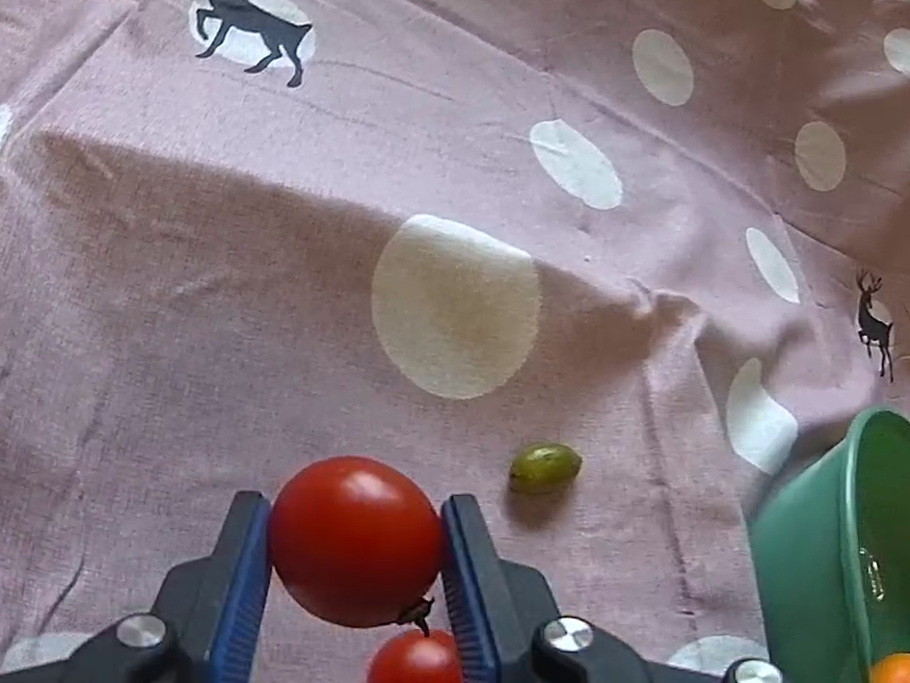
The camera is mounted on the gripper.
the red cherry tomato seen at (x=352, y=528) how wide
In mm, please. Something like 32mm.
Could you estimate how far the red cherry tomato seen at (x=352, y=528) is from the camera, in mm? Looks like 106mm.
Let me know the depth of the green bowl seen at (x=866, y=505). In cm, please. 25.9cm or so.
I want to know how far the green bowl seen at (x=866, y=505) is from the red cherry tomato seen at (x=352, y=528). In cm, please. Around 32.0cm.
